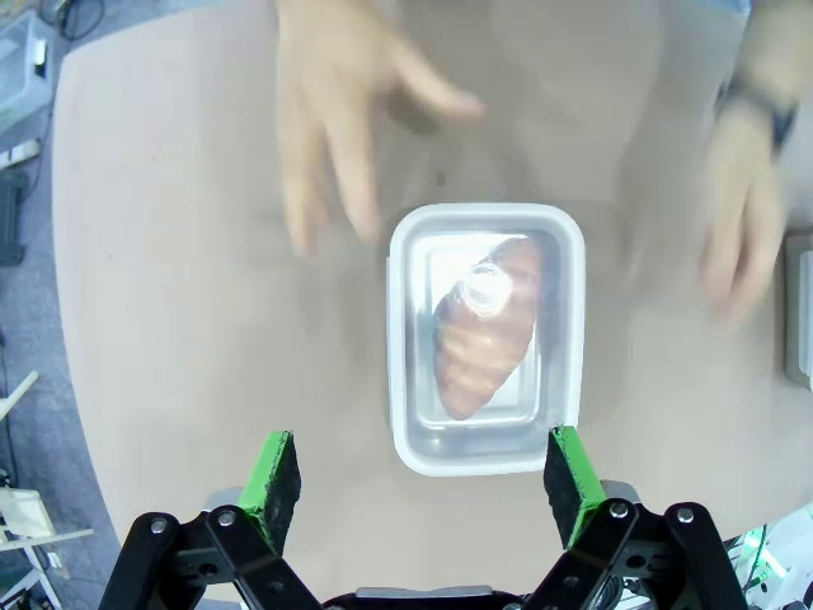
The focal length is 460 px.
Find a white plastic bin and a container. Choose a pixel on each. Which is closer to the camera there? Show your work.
White plastic bin: at (34, 88), depth ~ 109.5 cm
Container: at (455, 253), depth ~ 35.4 cm
Compare the depths: 35.4 < 109.5
Answer: container
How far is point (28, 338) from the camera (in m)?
1.22
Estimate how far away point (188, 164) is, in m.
0.34
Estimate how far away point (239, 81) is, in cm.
33.5
